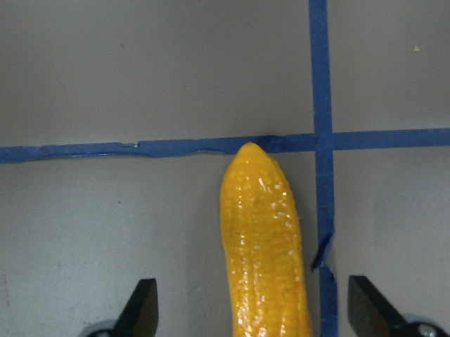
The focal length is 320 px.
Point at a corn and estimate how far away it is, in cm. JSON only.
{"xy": [260, 224], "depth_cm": 15.2}
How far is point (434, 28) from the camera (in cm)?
17.6
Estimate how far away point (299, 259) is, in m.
0.15
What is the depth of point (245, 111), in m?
0.18
